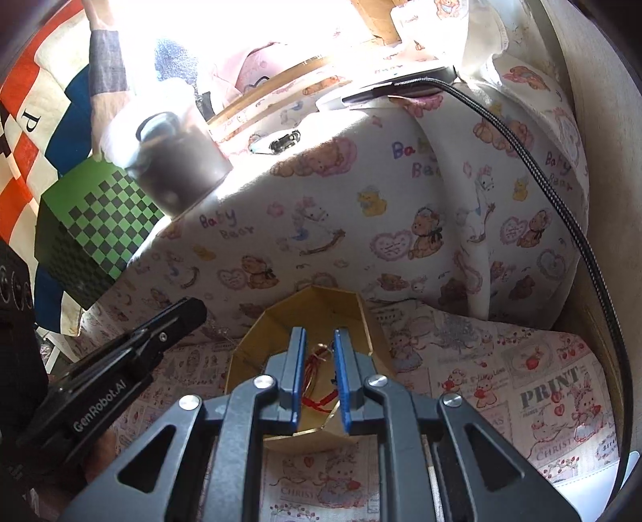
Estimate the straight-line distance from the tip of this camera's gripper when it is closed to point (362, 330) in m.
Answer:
0.07

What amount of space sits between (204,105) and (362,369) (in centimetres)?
38.3

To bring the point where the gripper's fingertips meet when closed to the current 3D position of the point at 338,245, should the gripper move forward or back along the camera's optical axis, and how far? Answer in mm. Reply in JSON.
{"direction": "forward", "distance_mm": 30}

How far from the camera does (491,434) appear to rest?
46mm

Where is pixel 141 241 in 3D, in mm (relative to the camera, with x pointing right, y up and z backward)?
(-206, 34, -228)

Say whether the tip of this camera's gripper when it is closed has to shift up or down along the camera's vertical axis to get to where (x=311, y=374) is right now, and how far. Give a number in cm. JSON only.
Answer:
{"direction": "down", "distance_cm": 4.3}

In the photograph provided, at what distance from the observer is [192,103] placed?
148 mm

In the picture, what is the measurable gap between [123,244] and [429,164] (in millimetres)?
290

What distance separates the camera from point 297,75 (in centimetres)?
20.0

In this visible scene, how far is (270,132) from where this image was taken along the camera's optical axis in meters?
0.20

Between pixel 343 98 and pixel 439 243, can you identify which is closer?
pixel 343 98

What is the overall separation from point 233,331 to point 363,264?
0.17 m

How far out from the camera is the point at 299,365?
9.0cm

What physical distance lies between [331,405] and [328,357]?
42 mm

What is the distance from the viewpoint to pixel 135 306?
0.25 metres

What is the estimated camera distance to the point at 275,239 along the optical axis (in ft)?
0.53

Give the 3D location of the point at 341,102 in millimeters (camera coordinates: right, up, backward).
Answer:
(13, 99, -120)

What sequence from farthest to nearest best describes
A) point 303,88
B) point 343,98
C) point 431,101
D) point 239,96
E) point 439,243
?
point 239,96 > point 303,88 > point 439,243 > point 343,98 > point 431,101

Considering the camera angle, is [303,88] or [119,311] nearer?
[303,88]

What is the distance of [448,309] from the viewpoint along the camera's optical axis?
194 mm

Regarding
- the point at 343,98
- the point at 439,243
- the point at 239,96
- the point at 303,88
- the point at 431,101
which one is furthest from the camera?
the point at 239,96

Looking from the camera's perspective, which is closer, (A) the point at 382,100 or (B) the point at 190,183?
(A) the point at 382,100

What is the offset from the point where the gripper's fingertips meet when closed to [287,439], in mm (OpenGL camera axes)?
(-18, -55, 20)

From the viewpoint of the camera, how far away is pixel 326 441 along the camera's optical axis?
0.11 meters

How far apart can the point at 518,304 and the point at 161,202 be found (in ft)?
1.15

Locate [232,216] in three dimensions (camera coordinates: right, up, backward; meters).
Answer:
(-0.056, 0.035, -0.148)

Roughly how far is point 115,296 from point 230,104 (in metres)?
0.29
